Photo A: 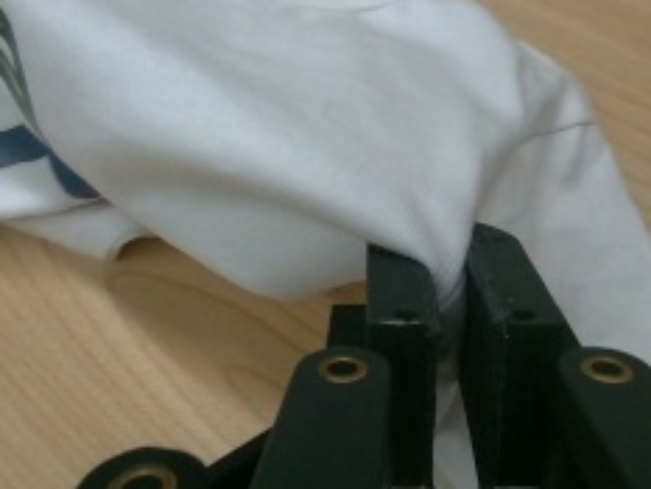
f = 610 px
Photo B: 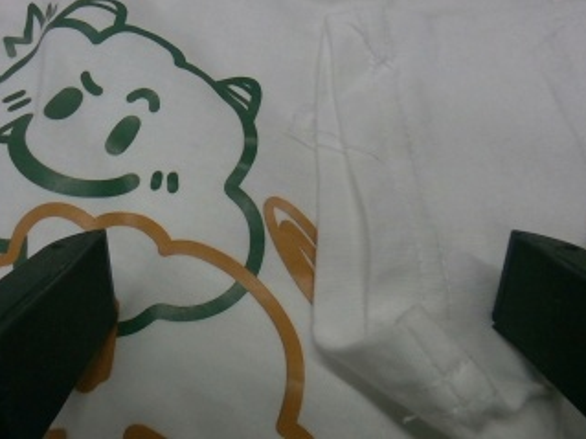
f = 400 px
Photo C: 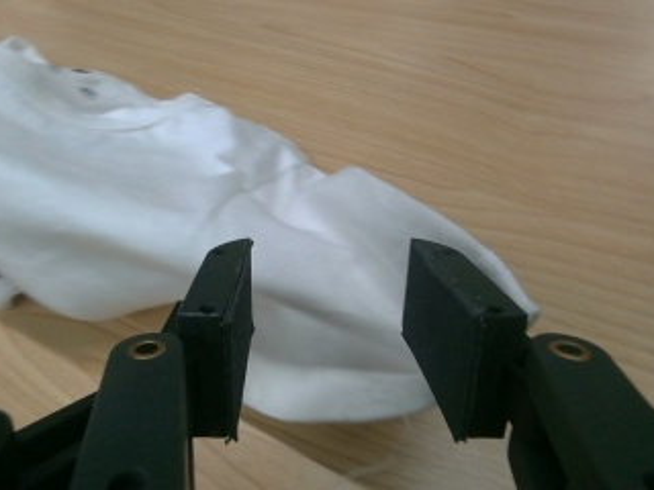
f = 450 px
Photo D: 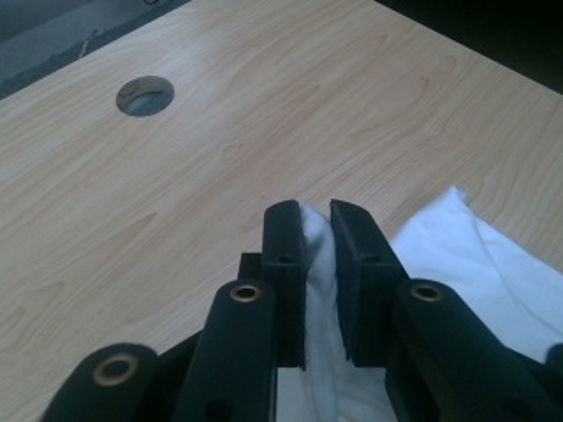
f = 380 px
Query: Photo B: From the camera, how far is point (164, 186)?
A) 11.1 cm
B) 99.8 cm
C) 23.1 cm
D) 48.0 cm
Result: A
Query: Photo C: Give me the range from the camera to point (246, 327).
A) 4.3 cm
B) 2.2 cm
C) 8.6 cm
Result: C
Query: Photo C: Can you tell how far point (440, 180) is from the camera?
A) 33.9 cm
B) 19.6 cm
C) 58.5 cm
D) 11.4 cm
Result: B
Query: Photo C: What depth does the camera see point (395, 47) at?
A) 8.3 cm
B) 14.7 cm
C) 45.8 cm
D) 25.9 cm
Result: D
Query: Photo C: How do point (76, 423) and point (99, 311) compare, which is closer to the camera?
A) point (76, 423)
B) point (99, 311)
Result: A
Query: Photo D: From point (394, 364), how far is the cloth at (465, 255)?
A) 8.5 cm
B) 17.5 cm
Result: B
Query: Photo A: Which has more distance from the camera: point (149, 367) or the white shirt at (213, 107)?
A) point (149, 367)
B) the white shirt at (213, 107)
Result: A
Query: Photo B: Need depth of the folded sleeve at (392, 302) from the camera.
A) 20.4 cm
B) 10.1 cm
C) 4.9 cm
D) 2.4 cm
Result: B
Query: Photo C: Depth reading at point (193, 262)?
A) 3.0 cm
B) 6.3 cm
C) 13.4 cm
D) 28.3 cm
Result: C
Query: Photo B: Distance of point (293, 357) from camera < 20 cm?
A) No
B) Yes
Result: B
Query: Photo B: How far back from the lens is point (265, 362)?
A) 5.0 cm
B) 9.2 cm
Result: B
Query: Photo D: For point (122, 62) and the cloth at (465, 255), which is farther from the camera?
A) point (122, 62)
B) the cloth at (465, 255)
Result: A
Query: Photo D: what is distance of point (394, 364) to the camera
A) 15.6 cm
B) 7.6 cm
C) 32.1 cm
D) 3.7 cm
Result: B
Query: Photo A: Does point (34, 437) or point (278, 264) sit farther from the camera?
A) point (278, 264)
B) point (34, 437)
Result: B
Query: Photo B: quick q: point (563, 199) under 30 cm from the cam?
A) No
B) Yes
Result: B
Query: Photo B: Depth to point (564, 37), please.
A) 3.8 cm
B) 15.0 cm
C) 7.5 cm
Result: B
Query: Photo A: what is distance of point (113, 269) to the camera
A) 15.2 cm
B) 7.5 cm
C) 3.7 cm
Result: A
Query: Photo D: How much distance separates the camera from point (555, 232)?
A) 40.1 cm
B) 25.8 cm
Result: B
